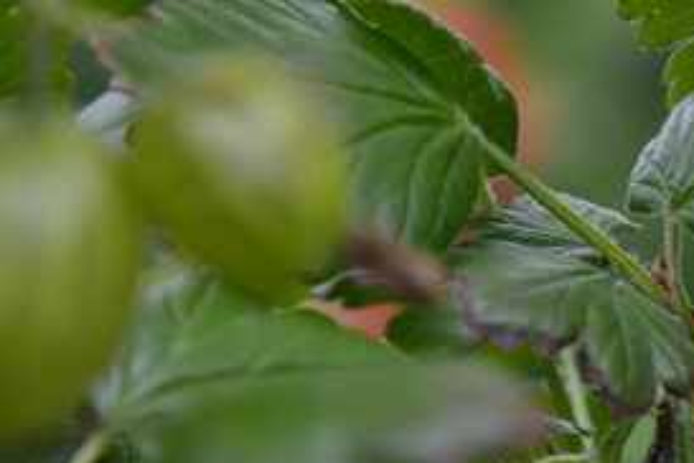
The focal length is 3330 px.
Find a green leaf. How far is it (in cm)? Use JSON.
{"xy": [288, 428], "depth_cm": 18.3}
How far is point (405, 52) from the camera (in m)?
0.243
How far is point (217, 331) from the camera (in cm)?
20.1
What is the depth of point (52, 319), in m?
0.172
